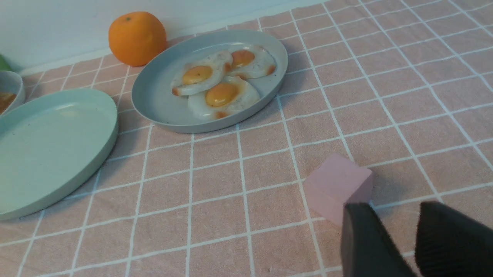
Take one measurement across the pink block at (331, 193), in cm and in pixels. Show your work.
True size ≈ 4.8 cm
Edges: (314, 210), (361, 167)
Apparent size = sqrt((361 - 314)^2 + (210 - 167)^2) = 64 px
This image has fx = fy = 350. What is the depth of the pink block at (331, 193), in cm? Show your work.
Distance = focal length * true size / apparent size = 350 * 4.8 / 64 = 26.2 cm
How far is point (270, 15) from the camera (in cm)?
52.1
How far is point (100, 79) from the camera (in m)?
0.491
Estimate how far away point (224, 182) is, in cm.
31.1
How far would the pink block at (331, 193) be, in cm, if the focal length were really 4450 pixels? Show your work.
Distance = focal length * true size / apparent size = 4450 * 4.8 / 64 = 333.8 cm
